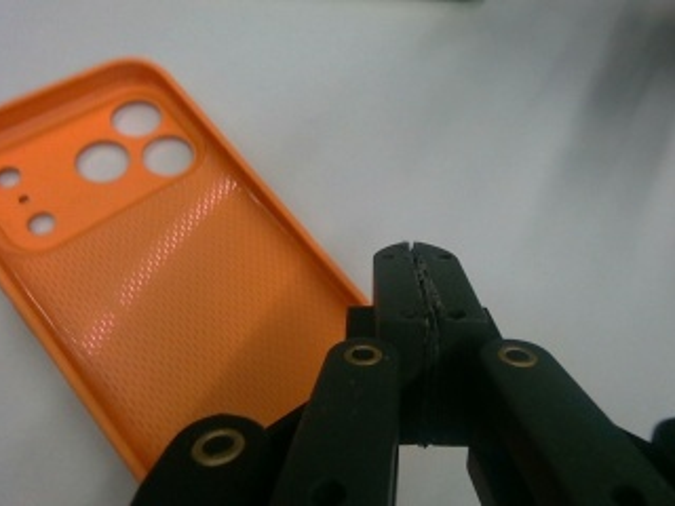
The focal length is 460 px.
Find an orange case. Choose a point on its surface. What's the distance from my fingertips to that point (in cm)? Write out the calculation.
Where the fingertips would meet: pixel (412, 279), depth: about 11.2 cm
Orange case: pixel (180, 294), depth: about 13.7 cm
Ahead = object depth - fingertip depth = 13.7 - 11.2 = 2.5 cm
Right of the fingertips: about -6.7 cm
Down from the fingertips: about 0.6 cm
Straight-line distance = sqrt(ahead^2 + right^2 + down^2) = sqrt(2.5^2 + (-6.7)^2 + 0.6^2) = 7.2 cm
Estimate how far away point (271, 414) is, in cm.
12.7
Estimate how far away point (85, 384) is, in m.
0.120
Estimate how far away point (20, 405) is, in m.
0.117
